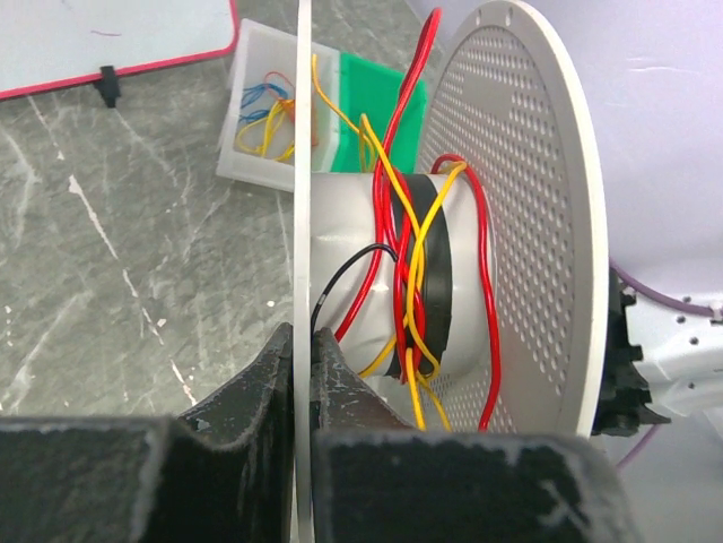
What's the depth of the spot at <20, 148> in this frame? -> 45.8 cm
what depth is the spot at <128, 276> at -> 45.9 cm
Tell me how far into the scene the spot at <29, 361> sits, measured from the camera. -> 39.6 cm
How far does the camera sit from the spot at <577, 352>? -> 11.1 cm
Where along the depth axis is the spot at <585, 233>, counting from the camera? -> 10.9 cm
